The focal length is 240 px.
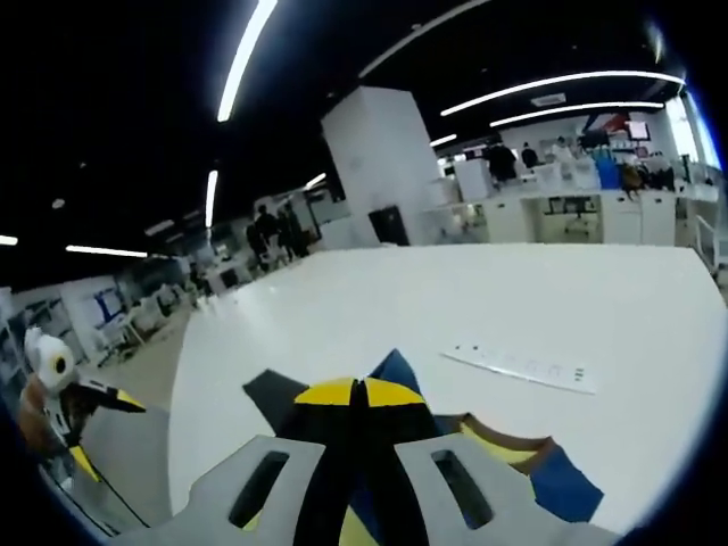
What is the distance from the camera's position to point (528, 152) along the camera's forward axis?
4245 millimetres

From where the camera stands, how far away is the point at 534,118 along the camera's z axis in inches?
144.70

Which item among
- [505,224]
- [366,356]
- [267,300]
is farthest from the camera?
[505,224]

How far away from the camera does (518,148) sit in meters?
4.399

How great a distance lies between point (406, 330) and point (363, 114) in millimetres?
2972

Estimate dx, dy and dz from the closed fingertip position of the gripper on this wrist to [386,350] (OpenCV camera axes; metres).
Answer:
(0.042, 0.102, 0.343)

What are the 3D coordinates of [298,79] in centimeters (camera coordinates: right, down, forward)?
(-76.7, -243.5, 222.0)

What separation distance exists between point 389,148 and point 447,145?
3364 millimetres

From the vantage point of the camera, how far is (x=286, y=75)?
2066mm

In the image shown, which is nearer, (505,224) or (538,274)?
(538,274)

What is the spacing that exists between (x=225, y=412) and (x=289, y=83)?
333.5cm

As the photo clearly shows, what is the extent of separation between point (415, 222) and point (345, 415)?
9.630 ft

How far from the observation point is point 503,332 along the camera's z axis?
15.12 inches

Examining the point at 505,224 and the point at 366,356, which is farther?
the point at 505,224

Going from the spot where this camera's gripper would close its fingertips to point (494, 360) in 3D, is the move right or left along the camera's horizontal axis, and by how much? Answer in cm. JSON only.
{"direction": "right", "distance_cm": 20.9}

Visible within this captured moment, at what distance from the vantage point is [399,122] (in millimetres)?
2730

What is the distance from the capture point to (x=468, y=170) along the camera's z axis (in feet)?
6.590

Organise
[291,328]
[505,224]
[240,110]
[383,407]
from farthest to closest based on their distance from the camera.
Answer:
[240,110] → [505,224] → [291,328] → [383,407]

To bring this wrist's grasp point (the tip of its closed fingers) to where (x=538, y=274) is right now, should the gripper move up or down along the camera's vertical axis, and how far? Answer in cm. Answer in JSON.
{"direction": "up", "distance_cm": 5.2}

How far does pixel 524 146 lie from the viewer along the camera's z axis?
4.267 m

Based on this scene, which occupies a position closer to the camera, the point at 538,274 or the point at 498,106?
the point at 538,274

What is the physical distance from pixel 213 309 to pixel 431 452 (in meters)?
1.606

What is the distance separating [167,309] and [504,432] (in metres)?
6.389

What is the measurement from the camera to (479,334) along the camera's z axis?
1.338 feet

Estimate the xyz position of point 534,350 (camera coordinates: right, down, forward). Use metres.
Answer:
(0.286, 0.127, 0.306)

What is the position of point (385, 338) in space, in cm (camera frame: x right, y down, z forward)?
(5.5, 14.3, 51.8)

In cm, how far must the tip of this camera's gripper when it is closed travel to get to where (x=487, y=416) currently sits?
23.3
